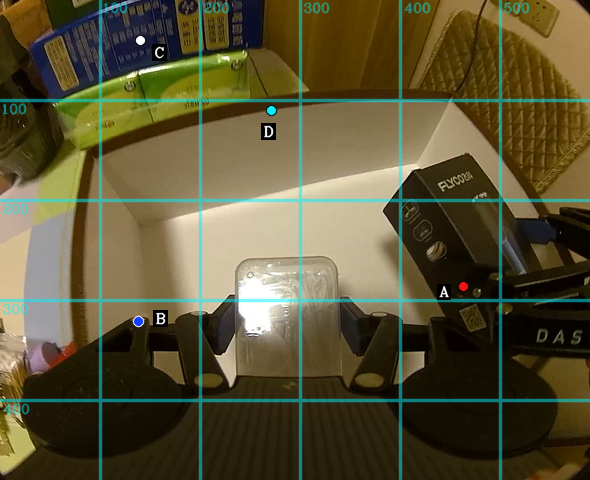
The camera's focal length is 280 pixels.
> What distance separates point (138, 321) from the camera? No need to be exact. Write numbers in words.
Nine centimetres.
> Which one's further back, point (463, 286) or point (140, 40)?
Point (140, 40).
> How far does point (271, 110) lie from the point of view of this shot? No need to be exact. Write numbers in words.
Eighteen centimetres.
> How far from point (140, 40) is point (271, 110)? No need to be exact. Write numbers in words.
Eighteen centimetres.
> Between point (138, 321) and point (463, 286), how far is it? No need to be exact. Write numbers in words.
Fifteen centimetres.
